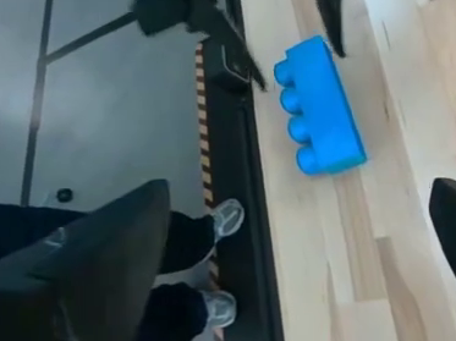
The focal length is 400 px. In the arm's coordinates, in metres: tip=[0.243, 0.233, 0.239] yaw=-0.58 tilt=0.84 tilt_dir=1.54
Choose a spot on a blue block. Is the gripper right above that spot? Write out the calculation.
Blue block: pixel (320, 124)
Where the gripper would land: (443, 244)
Error right in the picture ≈ -0.085 m
Error up in the picture ≈ 0.104 m
Picture right, in the arm's axes = (cos(yaw), sin(yaw)) = (cos(-0.58), sin(-0.58)) = (0.836, -0.548)
Picture up, in the arm's axes = (-sin(yaw), cos(yaw)) = (0.548, 0.836)
Move = error right × picture right + error up × picture up = -0.085 × (0.836, -0.548) + 0.104 × (0.548, 0.836) = (-0.014, 0.134) m
Target = tip + move = (0.243, 0.233) + (-0.014, 0.134) = (0.229, 0.367) m
Length of the move = √((-0.014)² + 0.134²) = 0.135 m
Lined up (within 0.02 m)? 0.135 ≥ 0.02, so no
